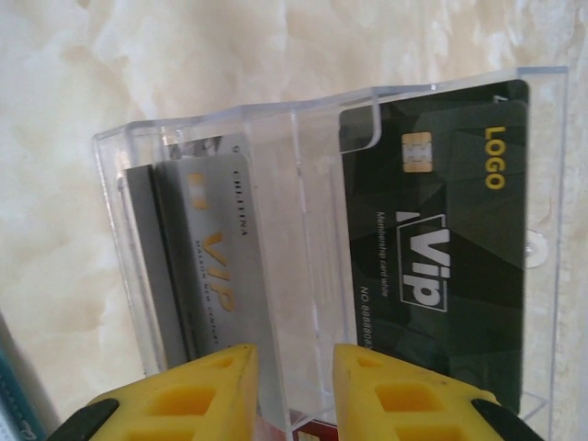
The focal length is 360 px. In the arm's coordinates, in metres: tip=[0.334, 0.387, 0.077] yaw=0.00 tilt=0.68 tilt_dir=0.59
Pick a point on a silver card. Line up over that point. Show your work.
Silver card: pixel (216, 276)
Spot straight below the gripper: (268, 341)
Gap right in the image ≈ -0.010 m
Gap up in the image ≈ 0.019 m
Image right, in the arm's axes = (cos(yaw), sin(yaw)) = (cos(0.00), sin(0.00)) = (1.000, 0.000)
Image up, in the arm's axes = (-sin(yaw), cos(yaw)) = (0.000, 1.000)
Move = gap right × image right + gap up × image up = -0.010 × (1.000, 0.000) + 0.019 × (0.000, 1.000) = (-0.010, 0.019) m
New position = tip + move = (0.334, 0.387) + (-0.010, 0.019) = (0.324, 0.406) m
Length of the move = √((-0.010)² + 0.019²) = 0.021 m
Lined up before moving (within 0.02 m)? 0.021 ≥ 0.02, so no
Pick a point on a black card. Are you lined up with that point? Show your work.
Black card: pixel (441, 230)
Spot straight below the gripper: (268, 341)
Gap right in the image ≈ 0.041 m
Gap up in the image ≈ 0.033 m
Image right, in the arm's axes = (cos(yaw), sin(yaw)) = (cos(0.00), sin(0.00)) = (1.000, 0.000)
Image up, in the arm's axes = (-sin(yaw), cos(yaw)) = (0.000, 1.000)
Move = gap right × image right + gap up × image up = 0.041 × (1.000, 0.000) + 0.033 × (0.000, 1.000) = (0.041, 0.033) m
New position = tip + move = (0.334, 0.387) + (0.041, 0.033) = (0.375, 0.420) m
Length of the move = √(0.041² + 0.033²) = 0.053 m
Lined up (within 0.02 m)? 0.053 ≥ 0.02, so no
